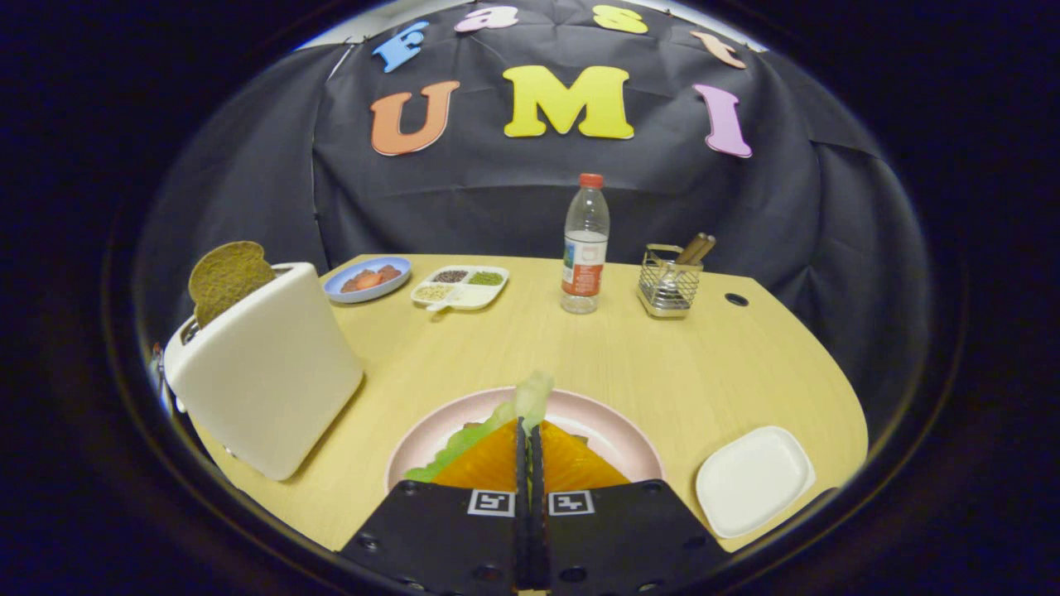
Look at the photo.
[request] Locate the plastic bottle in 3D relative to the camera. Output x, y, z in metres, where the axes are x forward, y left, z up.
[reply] 0.350, -0.067, 0.117
